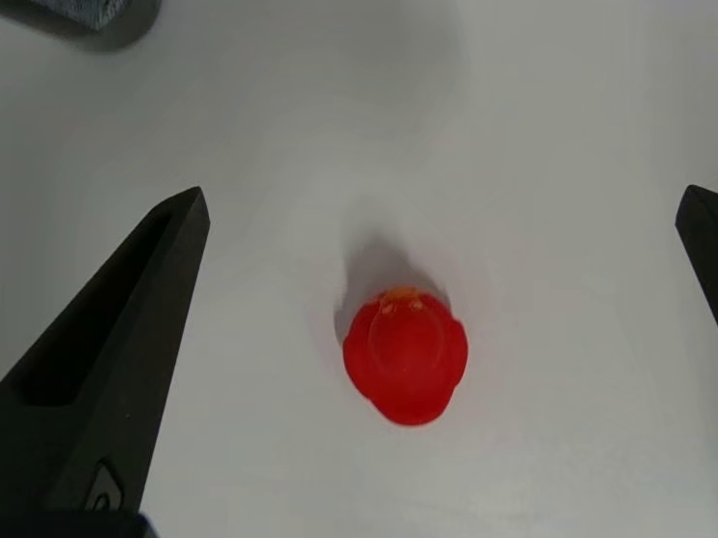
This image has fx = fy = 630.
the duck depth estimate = 8.4 inches
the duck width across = 1.9 inches
